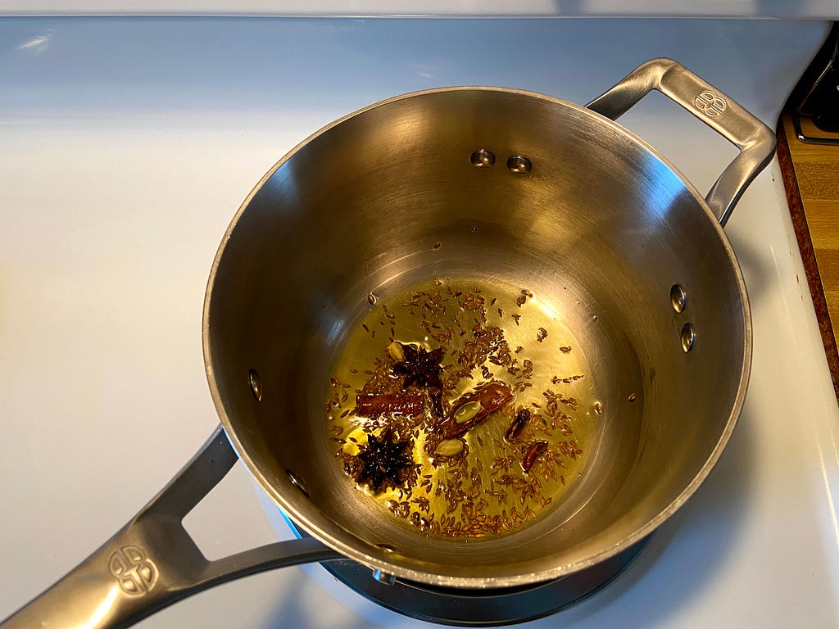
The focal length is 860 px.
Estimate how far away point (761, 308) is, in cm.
41.9
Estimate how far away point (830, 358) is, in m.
0.41
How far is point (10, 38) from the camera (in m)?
0.43
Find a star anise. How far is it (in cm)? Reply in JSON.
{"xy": [383, 461], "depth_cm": 40.8}
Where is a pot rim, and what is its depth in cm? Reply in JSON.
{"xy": [382, 555], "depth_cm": 31.0}
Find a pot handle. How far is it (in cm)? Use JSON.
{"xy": [708, 114], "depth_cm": 36.2}
